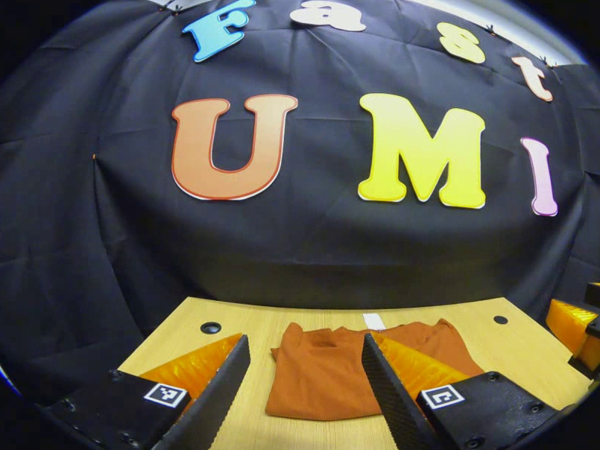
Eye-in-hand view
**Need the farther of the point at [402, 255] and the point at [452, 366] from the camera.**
point at [402, 255]

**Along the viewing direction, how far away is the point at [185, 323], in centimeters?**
48.9

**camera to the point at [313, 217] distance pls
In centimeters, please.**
49.0

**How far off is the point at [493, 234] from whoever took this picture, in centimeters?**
47.4

